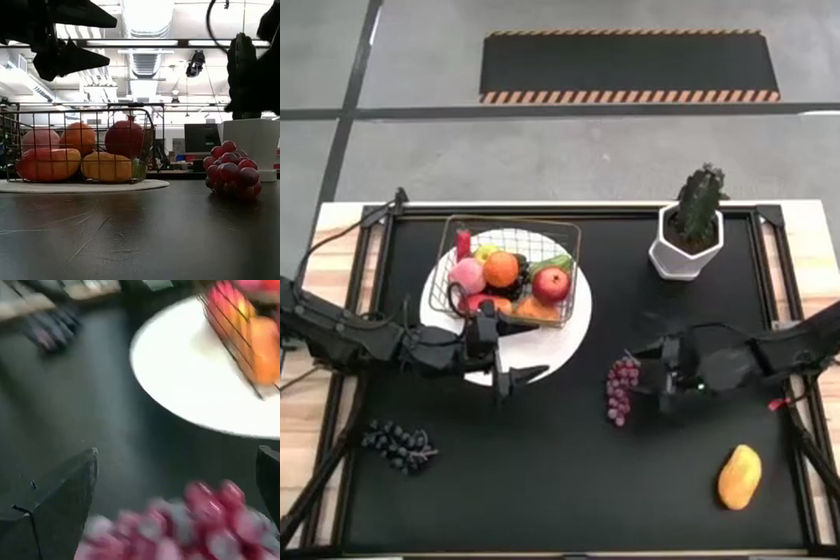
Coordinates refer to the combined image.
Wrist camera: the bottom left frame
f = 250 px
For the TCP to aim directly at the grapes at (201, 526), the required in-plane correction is 2 centimetres right and 6 centimetres down.
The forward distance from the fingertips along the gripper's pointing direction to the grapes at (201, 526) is 2 centimetres.
